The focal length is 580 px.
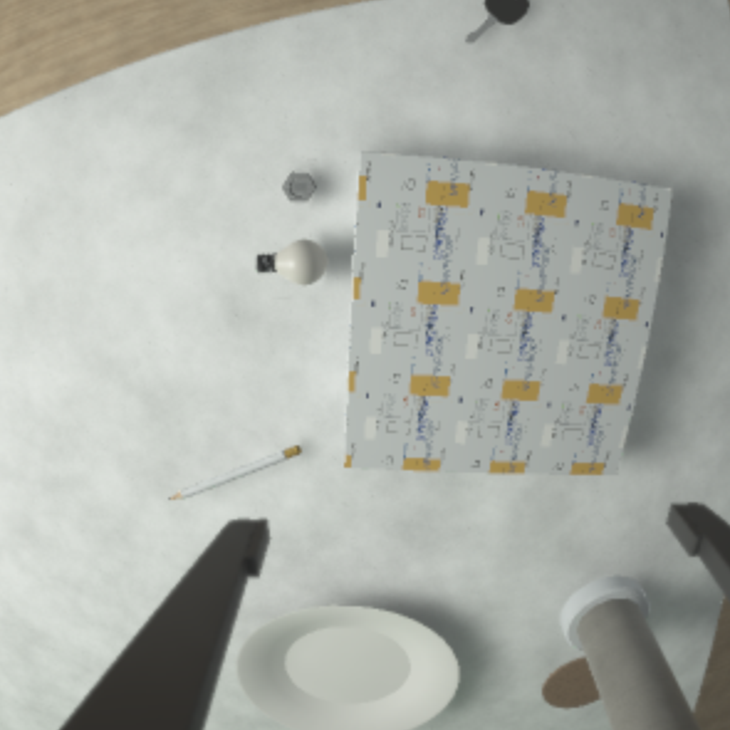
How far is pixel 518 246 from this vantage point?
1.167ft

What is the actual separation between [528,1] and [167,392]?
387 mm

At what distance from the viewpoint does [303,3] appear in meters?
0.854

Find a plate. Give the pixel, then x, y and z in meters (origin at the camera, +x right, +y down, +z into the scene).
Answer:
[347, 671], at (-0.020, 0.311, 0.531)

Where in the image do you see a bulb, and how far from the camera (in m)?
[295, 263], 0.365 m

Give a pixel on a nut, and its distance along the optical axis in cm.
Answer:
(290, 194), 36.8 cm

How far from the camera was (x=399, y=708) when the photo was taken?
1.782 ft

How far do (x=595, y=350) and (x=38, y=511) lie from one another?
501mm

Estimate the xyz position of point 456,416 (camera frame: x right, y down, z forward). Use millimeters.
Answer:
(64, 36, 398)

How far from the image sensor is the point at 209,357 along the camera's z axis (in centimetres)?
42.0

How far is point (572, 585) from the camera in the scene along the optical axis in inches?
19.44

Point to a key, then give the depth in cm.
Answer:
(503, 8), 32.7 cm

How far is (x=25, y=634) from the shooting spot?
0.541 metres

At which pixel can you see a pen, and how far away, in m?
(238, 473), 0.445 m

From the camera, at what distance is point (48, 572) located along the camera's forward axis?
1.650 ft

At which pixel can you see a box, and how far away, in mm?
(498, 315), 372 mm

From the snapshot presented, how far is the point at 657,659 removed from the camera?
397mm

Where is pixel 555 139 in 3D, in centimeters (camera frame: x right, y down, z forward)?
(13.0, -15.5, 36.1)
